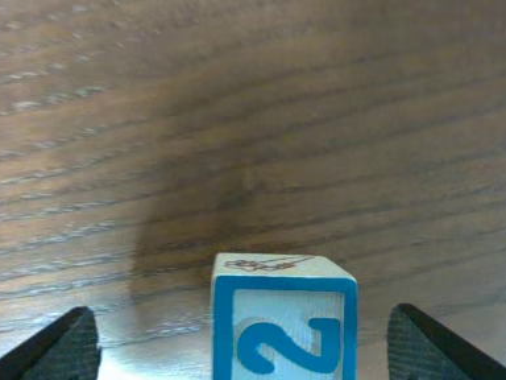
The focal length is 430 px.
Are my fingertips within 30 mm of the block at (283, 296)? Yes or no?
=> yes
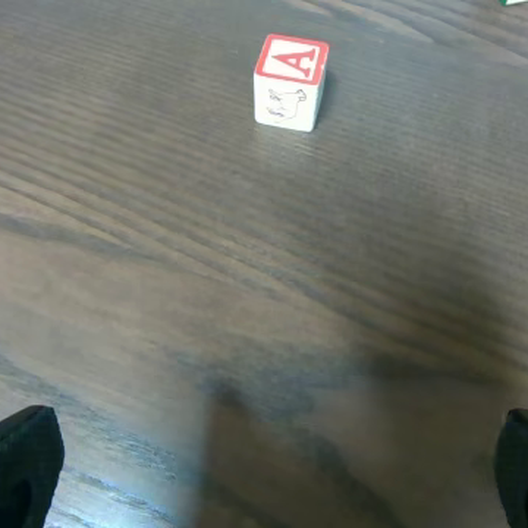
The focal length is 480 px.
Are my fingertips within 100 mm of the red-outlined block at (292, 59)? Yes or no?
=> no
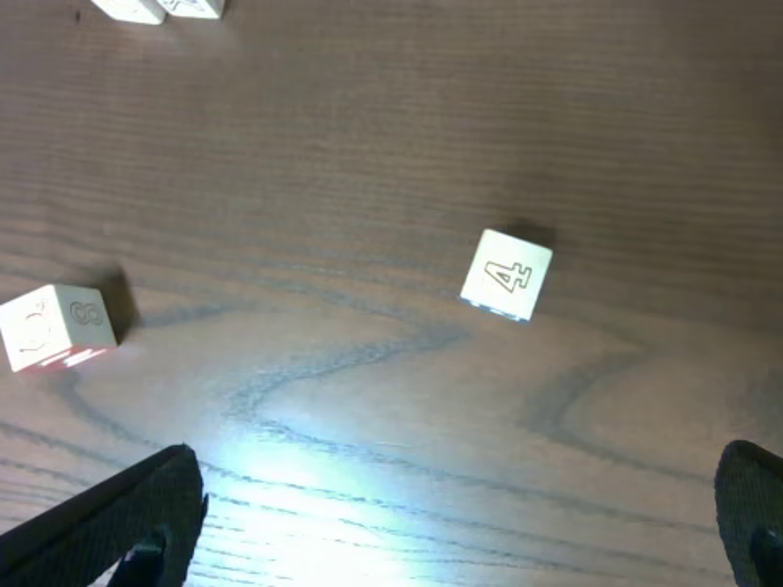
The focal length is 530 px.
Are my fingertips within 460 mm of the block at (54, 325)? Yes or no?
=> yes
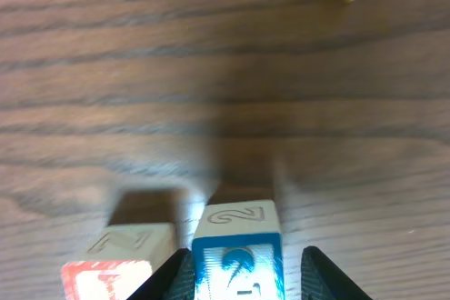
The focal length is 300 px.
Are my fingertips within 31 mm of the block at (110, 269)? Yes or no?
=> no
